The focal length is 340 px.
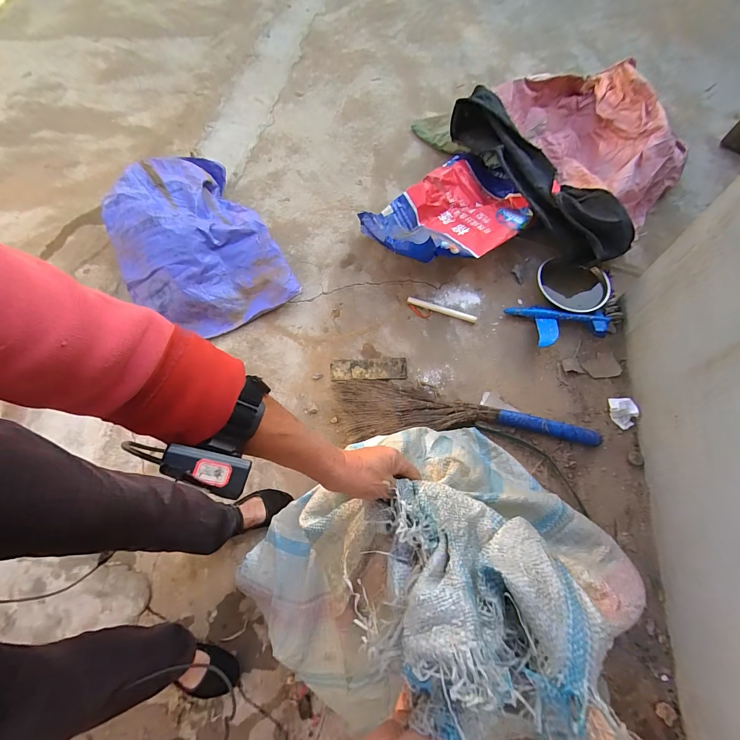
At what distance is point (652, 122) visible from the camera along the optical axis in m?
1.109

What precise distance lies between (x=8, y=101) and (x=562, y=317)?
9.411ft

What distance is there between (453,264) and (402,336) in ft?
1.116

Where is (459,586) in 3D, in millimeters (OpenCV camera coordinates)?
(75, 182, 285)

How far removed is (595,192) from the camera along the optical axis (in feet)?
3.540

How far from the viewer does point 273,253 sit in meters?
1.200

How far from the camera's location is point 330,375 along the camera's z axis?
108.7 centimetres

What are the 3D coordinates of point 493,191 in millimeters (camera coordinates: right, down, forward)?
(475, -687, 1305)

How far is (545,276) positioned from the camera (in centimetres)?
119.6

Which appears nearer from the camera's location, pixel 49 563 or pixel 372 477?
pixel 372 477

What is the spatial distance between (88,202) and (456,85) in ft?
6.060

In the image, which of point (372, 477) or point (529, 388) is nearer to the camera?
point (372, 477)

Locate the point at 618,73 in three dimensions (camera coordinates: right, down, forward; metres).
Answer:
(0.919, -1.099, 1.254)

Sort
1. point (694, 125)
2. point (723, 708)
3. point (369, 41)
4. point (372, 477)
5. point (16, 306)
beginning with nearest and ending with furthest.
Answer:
1. point (16, 306)
2. point (372, 477)
3. point (723, 708)
4. point (694, 125)
5. point (369, 41)

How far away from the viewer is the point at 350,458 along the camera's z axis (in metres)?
0.370

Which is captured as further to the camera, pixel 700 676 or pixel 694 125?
pixel 694 125

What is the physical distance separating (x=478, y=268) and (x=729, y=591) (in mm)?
1016

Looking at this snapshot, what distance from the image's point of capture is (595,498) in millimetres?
899

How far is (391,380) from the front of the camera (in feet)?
3.497

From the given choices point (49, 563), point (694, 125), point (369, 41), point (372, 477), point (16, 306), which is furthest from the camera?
point (369, 41)

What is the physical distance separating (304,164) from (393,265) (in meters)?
0.709

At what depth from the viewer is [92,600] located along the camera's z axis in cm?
85.9

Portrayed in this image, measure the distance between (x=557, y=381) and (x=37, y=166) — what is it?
2.296 meters
